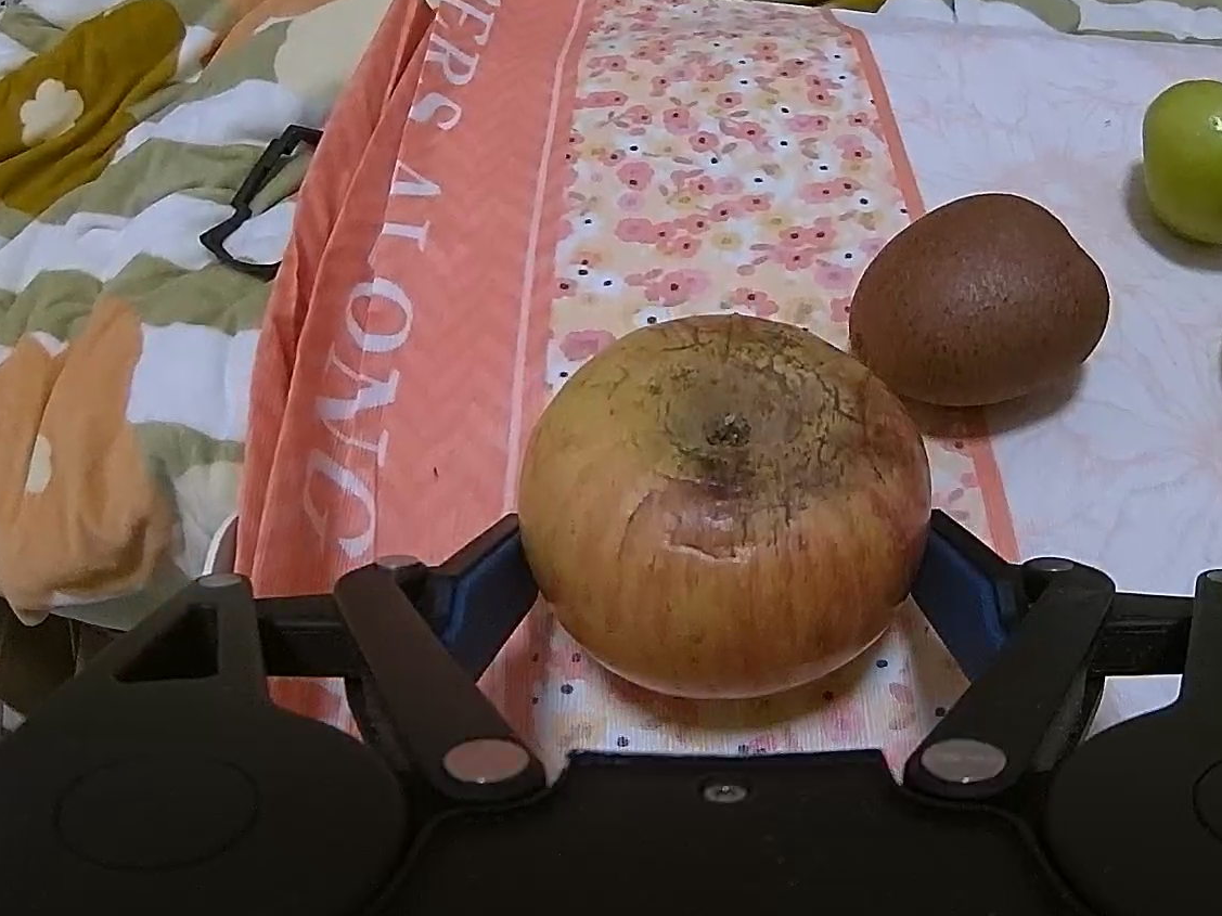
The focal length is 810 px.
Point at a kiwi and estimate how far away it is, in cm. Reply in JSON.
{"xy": [981, 306], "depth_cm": 17.7}
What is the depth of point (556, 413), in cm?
13.1
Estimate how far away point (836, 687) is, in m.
0.159
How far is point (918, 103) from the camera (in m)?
0.272
